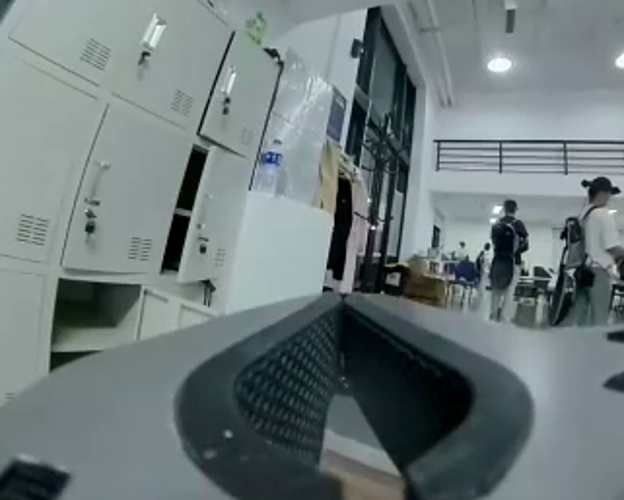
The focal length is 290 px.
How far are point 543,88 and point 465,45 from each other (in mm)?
2299

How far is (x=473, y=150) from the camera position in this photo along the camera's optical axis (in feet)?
17.174

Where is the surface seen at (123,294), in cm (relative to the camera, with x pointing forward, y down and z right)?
(92.6, 17.7, -61.4)

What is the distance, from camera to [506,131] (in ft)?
16.272

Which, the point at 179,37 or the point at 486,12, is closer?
the point at 179,37

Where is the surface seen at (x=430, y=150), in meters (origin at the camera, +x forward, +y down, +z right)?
(5.392, -1.900, 2.404)

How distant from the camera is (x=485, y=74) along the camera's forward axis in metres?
4.926

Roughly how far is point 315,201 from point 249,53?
3.018ft

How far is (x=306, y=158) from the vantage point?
1.339 m

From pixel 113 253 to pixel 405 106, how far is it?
5.468m

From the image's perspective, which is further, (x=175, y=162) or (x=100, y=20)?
(x=175, y=162)

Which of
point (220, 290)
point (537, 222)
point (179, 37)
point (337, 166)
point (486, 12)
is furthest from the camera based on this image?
point (537, 222)

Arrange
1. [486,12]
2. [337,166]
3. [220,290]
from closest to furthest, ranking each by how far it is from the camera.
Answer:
[220,290] < [337,166] < [486,12]

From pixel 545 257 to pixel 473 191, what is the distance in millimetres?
2456

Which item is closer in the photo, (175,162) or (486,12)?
(175,162)

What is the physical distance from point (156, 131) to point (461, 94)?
6720 millimetres

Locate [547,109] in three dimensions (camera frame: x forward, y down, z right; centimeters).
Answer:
(455.4, -257.0, 493.7)

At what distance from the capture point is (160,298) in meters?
0.830

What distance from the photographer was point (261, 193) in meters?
1.082

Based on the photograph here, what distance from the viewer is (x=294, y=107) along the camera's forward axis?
119.2 centimetres

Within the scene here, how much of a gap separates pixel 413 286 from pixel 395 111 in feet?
10.246

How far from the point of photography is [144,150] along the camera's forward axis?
72.6 cm

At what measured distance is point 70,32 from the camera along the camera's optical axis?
45.7 cm
